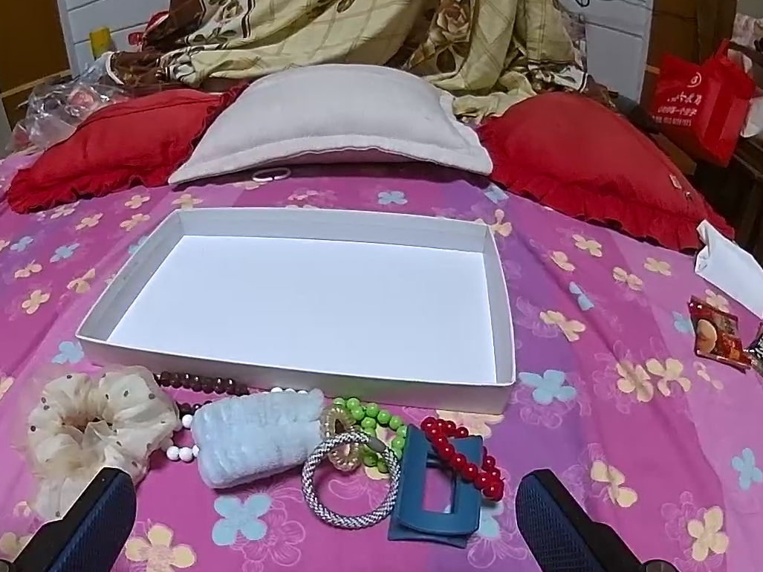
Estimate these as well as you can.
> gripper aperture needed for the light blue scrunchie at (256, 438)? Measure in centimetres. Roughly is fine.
I'd put it at 5 centimetres.
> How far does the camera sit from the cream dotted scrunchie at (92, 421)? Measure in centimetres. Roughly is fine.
The camera is 28 centimetres from the cream dotted scrunchie at (92, 421).
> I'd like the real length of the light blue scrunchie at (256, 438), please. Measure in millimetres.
83 millimetres or so.
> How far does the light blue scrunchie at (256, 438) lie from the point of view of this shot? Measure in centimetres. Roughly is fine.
About 25 centimetres.
